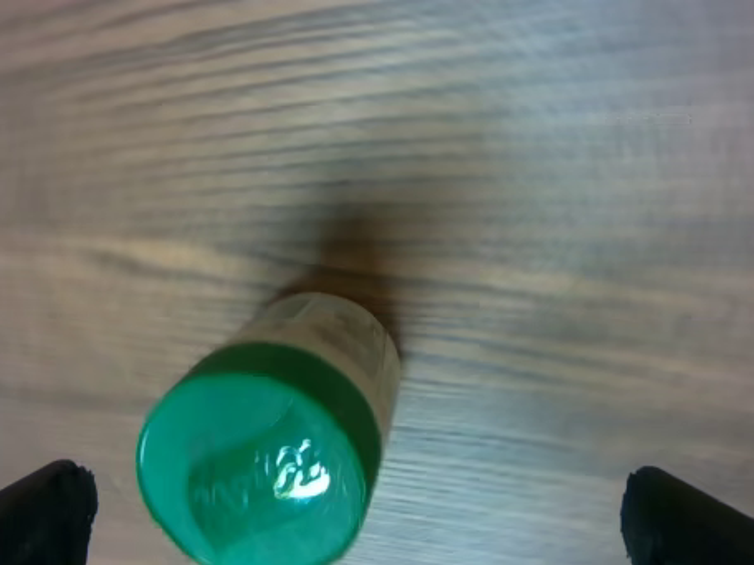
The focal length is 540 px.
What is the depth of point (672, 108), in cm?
18.1
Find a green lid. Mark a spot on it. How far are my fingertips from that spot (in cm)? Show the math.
Where the fingertips would meet: pixel (367, 491), depth ≈ 9.5 cm
Green lid: pixel (258, 455), depth ≈ 13.2 cm
Forward = object depth - fingertip depth = 13.2 - 9.5 = 3.7 cm
Right of the fingertips ≈ -2.7 cm
Down from the fingertips ≈ 0.5 cm
Straight-line distance = √(forward² + right² + down²) = √(3.7² + (-2.7)² + 0.5²) = 4.6 cm
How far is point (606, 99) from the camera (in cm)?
18.3
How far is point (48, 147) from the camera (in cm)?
21.9
